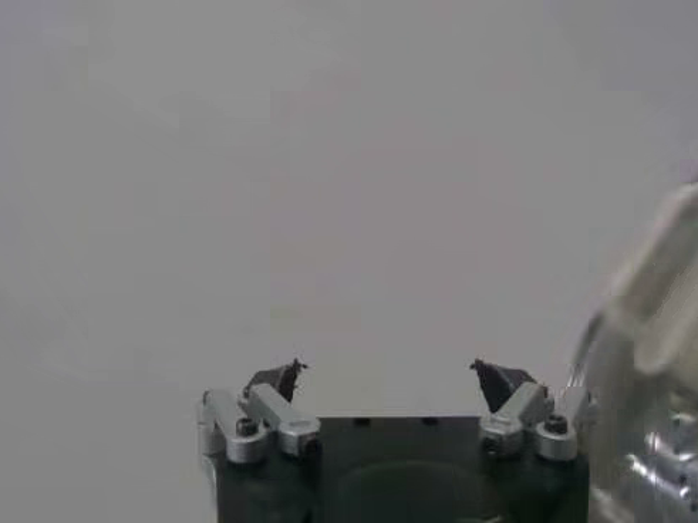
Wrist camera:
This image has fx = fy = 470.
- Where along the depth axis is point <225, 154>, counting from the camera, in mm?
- 494 mm.
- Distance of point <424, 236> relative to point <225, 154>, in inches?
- 8.8 in.
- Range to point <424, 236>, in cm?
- 47.1 cm.
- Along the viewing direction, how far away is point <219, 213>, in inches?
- 19.4 in.
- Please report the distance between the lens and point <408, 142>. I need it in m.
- 0.476 m.
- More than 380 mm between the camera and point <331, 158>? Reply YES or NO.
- YES.
